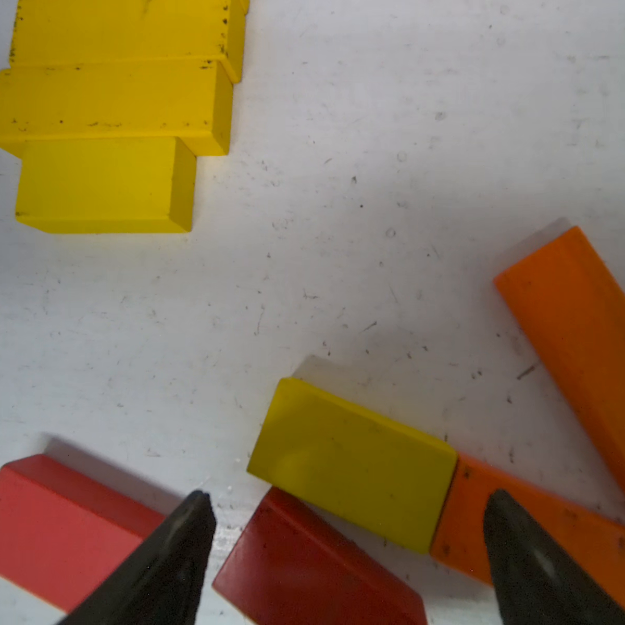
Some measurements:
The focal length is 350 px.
Is the gripper pointing at the dark red block near (310, 562) tightly enough, meaning within 1 centimetre?
no
What distance along the pointing axis separates the jaws from the small yellow block near (350, 465)?
1.6 centimetres from the fingertips.
